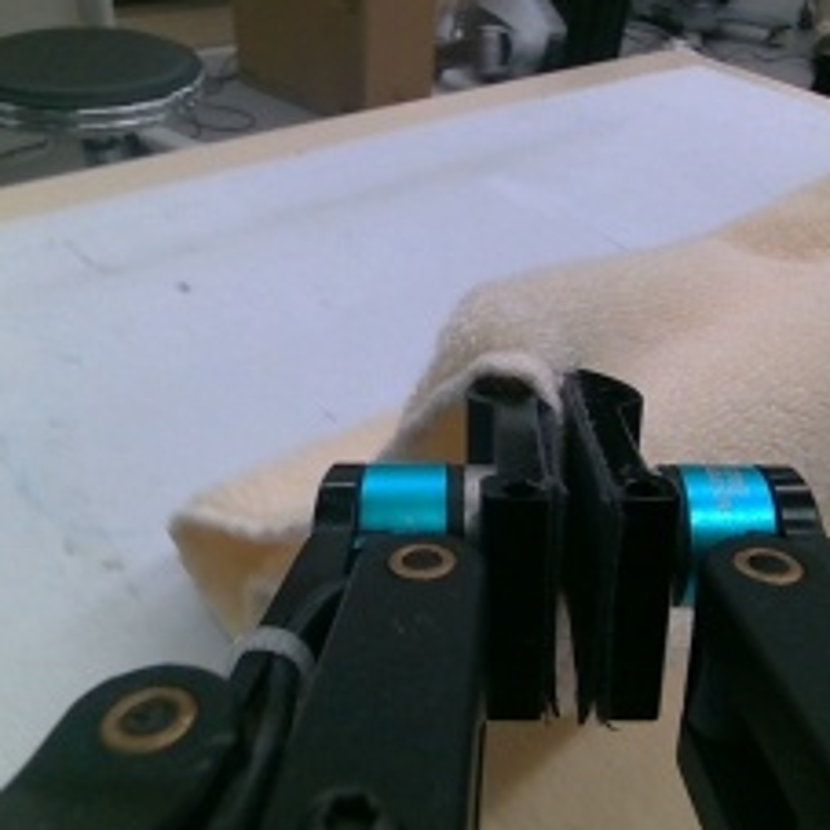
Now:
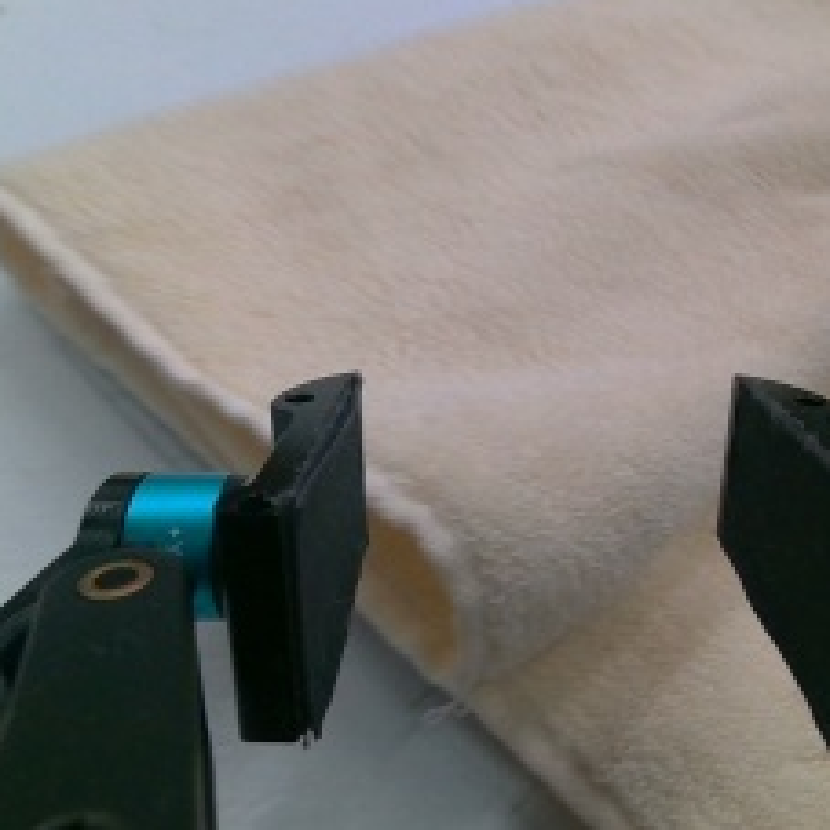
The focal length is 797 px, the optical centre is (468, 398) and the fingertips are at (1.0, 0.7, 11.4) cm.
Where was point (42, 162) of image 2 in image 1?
[228, 482]
